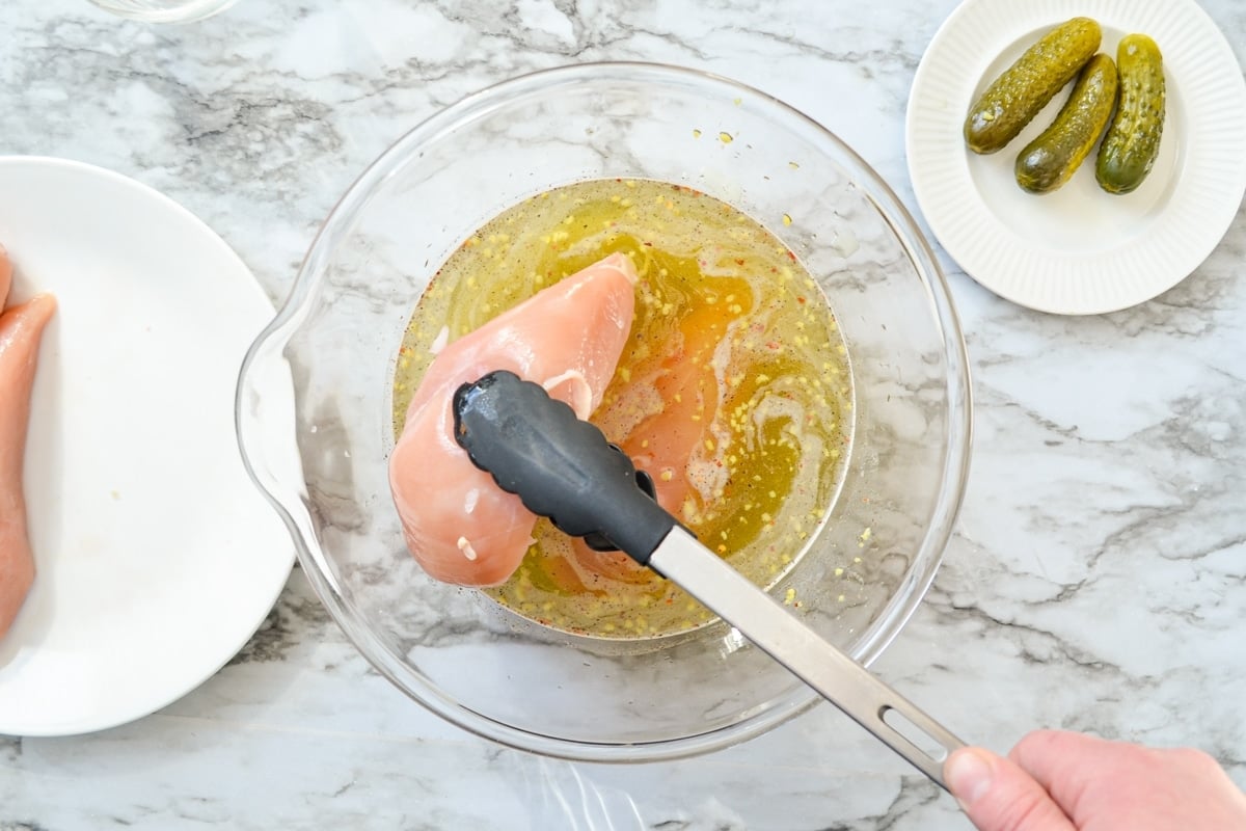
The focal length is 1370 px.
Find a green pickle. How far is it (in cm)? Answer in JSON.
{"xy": [1134, 117], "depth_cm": 63.2}
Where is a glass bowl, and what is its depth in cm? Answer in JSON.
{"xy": [381, 303], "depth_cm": 63.5}
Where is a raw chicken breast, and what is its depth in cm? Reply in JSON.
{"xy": [537, 354], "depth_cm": 57.5}
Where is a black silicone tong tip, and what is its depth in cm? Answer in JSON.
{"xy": [560, 464], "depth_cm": 50.8}
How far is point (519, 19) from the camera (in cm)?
65.7
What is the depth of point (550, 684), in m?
0.626
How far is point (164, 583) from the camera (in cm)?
65.4
